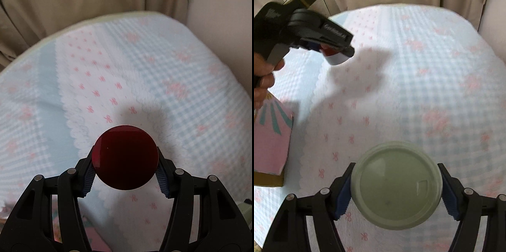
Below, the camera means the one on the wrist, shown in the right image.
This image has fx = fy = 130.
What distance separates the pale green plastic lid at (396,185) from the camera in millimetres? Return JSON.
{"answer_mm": 81}

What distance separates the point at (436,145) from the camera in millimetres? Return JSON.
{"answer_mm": 162}

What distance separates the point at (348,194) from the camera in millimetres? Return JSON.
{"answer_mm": 85}

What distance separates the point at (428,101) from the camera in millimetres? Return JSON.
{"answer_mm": 188}

